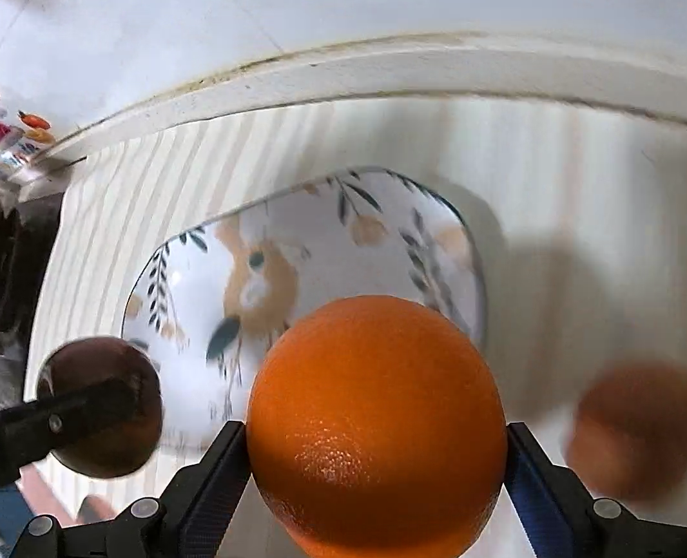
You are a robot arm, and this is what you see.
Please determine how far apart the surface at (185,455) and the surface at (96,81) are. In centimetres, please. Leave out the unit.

37.8

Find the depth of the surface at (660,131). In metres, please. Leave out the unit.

0.176

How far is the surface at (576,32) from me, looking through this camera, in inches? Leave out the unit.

6.5

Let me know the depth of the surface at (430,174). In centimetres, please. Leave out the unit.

23.7

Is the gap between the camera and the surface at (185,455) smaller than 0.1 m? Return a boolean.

false

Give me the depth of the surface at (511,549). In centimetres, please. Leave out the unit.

15.8

